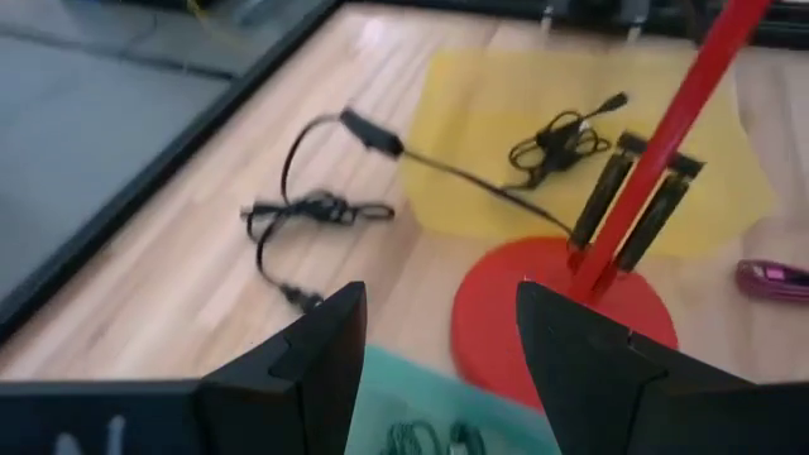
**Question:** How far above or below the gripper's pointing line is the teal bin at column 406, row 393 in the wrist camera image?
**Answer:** Looks like 0.136 meters down.

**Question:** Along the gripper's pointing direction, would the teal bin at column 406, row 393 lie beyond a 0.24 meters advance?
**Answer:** No

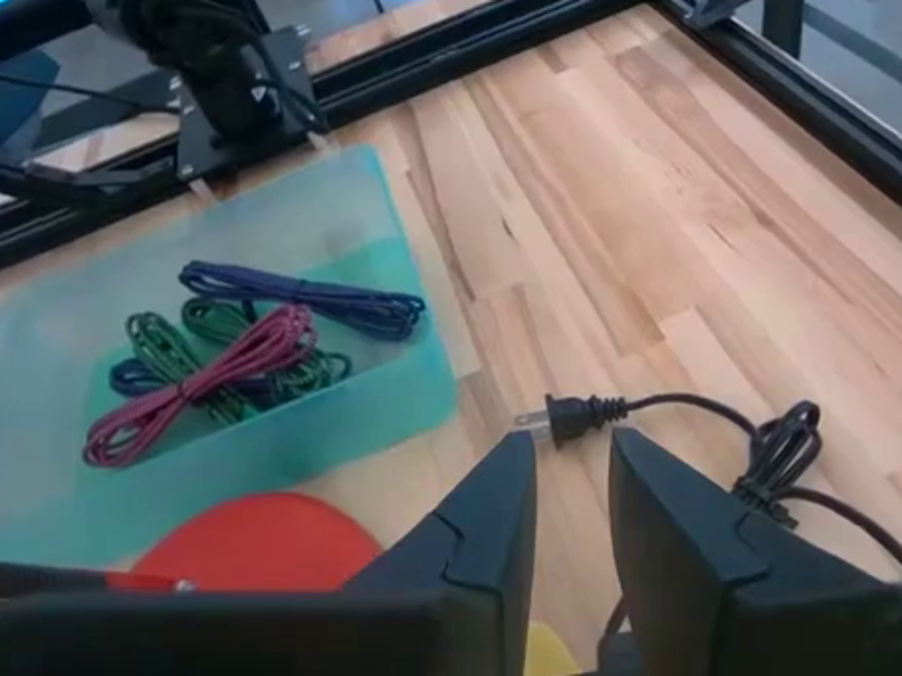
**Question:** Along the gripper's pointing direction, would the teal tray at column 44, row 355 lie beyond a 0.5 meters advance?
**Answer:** No

